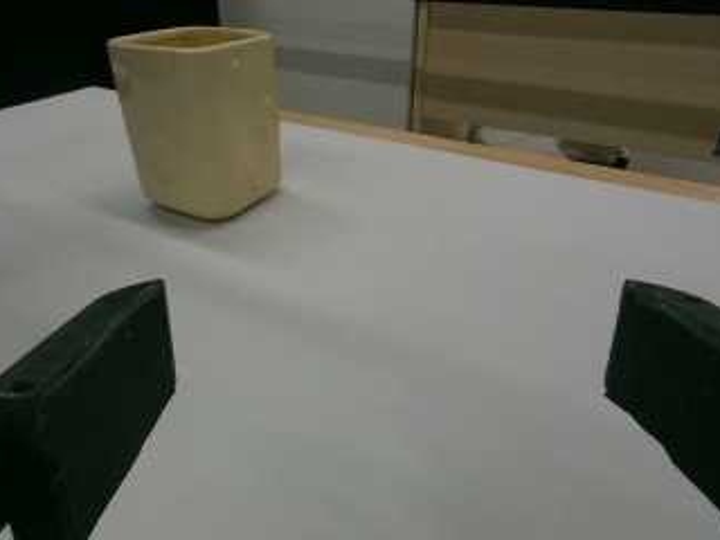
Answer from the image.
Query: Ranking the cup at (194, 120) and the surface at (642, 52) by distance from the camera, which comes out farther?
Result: the surface at (642, 52)
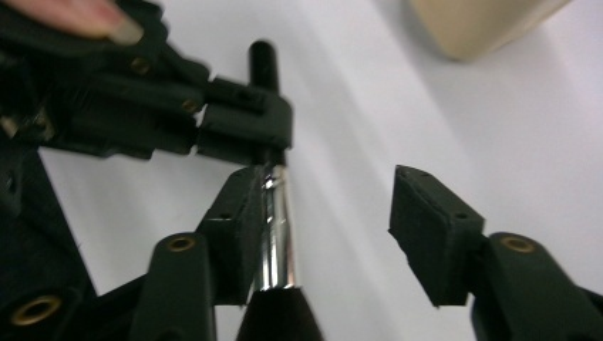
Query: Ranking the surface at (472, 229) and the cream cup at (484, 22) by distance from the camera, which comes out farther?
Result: the cream cup at (484, 22)
